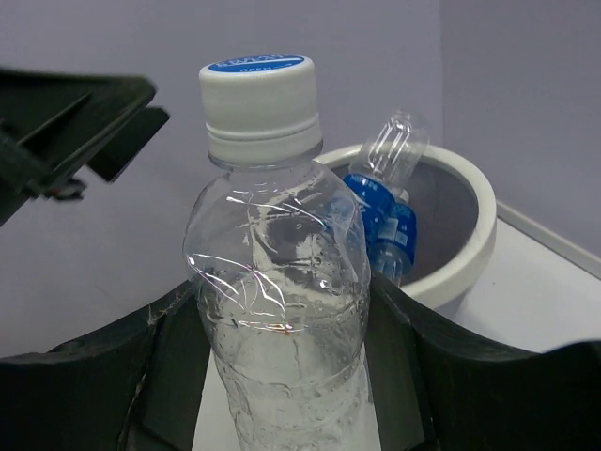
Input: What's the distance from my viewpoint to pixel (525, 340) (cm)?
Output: Its depth is about 51.7 cm.
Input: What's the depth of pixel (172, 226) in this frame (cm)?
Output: About 64.9 cm from the camera.
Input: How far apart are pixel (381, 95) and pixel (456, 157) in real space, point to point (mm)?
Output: Just about 309 mm.
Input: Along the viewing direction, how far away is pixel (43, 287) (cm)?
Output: It's 60.8 cm away.
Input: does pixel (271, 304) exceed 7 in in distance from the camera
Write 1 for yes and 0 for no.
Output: 0
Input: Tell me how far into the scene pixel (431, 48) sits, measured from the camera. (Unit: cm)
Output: It's roughly 68.4 cm from the lens.
